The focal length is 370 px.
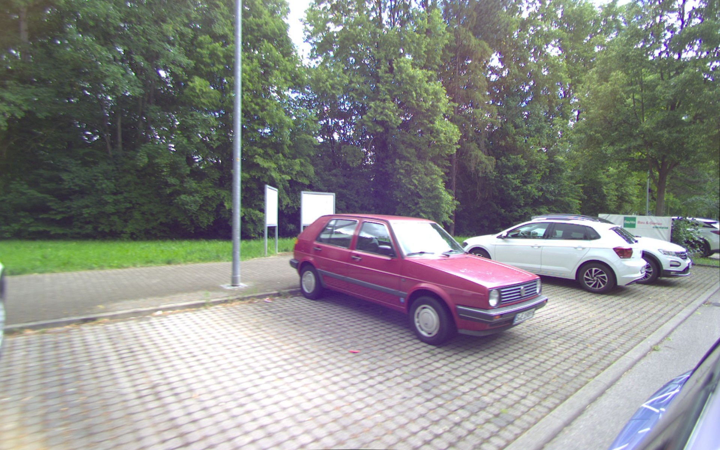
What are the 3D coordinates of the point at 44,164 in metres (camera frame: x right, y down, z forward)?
(-17.55, -3.04, 21.04)

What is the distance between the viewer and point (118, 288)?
5.94 meters

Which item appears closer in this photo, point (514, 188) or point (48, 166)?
point (48, 166)

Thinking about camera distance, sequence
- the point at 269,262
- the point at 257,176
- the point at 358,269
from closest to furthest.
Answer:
the point at 358,269
the point at 269,262
the point at 257,176

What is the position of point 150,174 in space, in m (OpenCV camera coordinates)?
(-10.98, -2.37, 19.95)

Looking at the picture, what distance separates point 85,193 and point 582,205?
31996 mm

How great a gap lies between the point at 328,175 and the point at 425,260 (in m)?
17.8

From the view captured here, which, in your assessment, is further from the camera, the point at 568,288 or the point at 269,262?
the point at 269,262

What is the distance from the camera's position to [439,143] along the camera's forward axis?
68.1 ft

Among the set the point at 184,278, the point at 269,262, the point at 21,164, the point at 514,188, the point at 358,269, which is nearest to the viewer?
the point at 358,269

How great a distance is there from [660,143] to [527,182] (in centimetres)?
1225

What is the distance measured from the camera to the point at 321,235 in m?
6.62

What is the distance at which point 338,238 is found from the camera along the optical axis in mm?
6358

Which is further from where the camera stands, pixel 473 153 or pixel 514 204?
pixel 514 204

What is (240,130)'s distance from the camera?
6.54m

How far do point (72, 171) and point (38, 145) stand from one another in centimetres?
466

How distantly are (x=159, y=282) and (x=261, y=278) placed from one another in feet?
5.66

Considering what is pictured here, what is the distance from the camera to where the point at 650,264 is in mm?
7900

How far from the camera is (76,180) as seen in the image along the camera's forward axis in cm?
1758

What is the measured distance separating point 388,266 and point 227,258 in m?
5.92

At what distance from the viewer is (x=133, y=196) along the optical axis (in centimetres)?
1859

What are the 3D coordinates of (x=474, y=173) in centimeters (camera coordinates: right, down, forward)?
(827, -317, 2583)

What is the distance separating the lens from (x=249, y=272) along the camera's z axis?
7693mm
